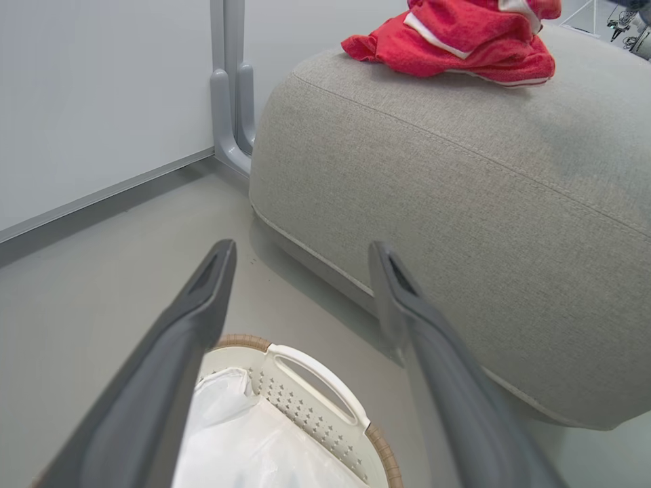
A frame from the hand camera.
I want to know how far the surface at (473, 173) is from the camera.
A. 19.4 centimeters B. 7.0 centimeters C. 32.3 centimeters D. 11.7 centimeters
C. 32.3 centimeters
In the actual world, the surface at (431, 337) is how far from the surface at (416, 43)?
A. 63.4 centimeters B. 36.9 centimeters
B. 36.9 centimeters
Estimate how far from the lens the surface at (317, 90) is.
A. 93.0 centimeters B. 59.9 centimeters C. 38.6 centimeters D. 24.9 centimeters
C. 38.6 centimeters
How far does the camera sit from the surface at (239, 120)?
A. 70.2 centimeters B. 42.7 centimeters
A. 70.2 centimeters
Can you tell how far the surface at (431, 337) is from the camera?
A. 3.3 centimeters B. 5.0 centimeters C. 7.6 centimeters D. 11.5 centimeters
C. 7.6 centimeters
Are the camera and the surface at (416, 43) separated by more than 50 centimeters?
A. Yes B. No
B. No
